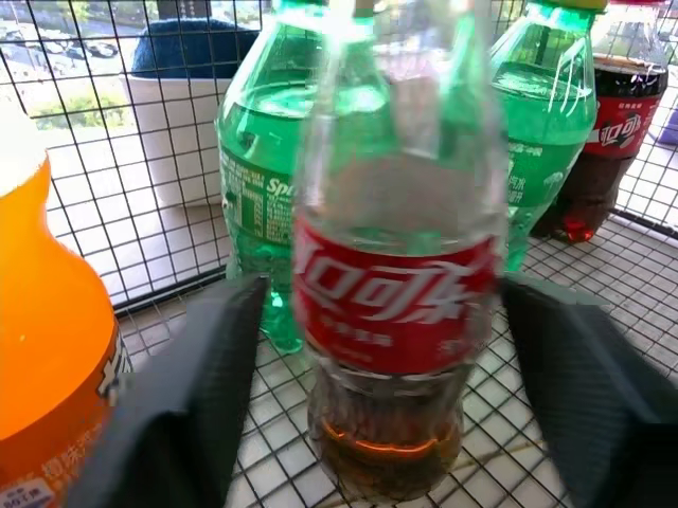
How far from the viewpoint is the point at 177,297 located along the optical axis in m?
0.228

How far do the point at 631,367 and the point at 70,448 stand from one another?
0.351 ft

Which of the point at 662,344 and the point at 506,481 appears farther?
the point at 662,344

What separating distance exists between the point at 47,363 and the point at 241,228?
0.085 meters

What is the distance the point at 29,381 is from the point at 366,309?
0.213 ft

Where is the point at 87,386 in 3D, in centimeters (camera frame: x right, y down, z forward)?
(-5.4, 2.8, 8.9)

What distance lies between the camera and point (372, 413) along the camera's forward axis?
10.3 centimetres

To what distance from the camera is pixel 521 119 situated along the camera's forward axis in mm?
162

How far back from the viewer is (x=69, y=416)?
0.281 ft

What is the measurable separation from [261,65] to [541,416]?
5.02 inches

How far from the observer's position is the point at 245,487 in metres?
0.149

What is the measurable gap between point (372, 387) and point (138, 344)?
147mm

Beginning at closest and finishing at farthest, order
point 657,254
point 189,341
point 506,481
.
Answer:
point 189,341
point 506,481
point 657,254

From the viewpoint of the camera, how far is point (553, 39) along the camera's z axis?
157 mm

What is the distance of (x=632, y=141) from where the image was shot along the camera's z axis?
0.773 feet

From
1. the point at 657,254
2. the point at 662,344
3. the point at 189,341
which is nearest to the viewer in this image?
the point at 189,341

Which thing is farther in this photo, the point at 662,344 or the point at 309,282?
the point at 662,344

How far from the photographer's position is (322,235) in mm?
82

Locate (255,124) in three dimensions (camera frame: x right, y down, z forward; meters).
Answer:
(-0.027, -0.043, 0.135)

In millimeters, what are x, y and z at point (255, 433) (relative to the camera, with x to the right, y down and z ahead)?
(-34, 70, 166)

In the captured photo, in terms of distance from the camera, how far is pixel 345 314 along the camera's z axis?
0.087m

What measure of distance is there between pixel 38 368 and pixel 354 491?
0.087 metres
